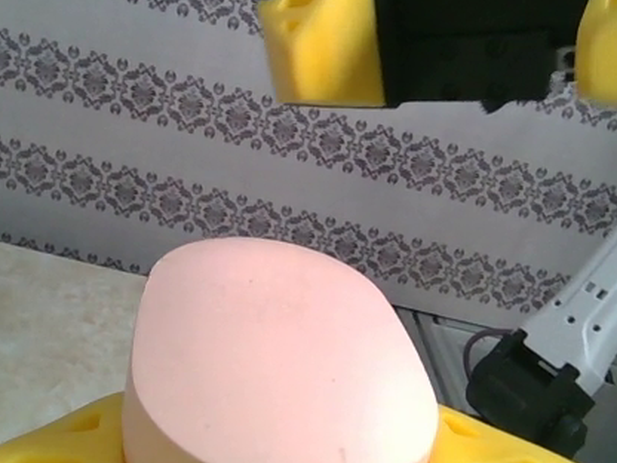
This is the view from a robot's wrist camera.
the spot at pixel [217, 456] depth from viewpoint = 6.0 centimetres.
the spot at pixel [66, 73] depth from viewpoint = 68.3 centimetres.
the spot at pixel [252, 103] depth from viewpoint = 70.5 centimetres.
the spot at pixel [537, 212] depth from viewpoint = 77.6 centimetres.
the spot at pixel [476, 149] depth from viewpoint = 73.9 centimetres.
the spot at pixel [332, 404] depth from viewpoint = 6.8 centimetres.
